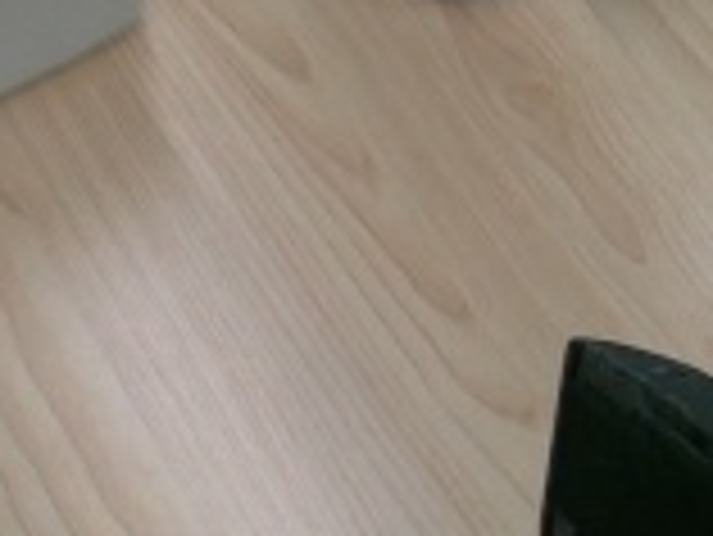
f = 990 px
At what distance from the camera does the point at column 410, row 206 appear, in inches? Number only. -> 11.6
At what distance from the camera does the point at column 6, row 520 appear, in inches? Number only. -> 9.1
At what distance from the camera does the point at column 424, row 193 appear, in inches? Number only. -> 11.7
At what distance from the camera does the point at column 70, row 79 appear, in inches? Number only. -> 10.9
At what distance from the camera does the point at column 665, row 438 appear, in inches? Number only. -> 3.4
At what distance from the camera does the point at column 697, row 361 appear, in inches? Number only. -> 12.0
